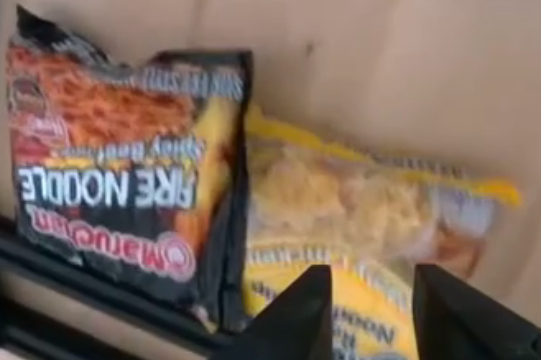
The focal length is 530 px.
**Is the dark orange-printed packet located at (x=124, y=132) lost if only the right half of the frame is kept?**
Yes

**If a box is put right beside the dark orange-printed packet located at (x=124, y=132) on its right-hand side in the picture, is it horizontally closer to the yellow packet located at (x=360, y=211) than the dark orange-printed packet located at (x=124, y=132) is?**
Yes

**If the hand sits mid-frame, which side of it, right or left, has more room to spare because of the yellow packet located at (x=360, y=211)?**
Left

